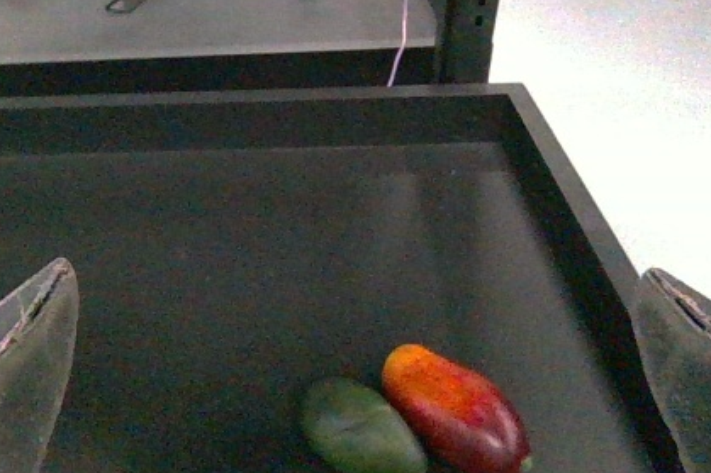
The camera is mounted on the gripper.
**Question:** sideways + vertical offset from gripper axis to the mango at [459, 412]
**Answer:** 4.1 inches right, 13.2 inches down.

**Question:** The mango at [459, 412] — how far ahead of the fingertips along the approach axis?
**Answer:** Roughly 9.3 inches.

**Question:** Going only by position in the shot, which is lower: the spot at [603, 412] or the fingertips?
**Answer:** The spot at [603, 412].

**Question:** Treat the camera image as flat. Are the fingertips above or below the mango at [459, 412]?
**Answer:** Above.

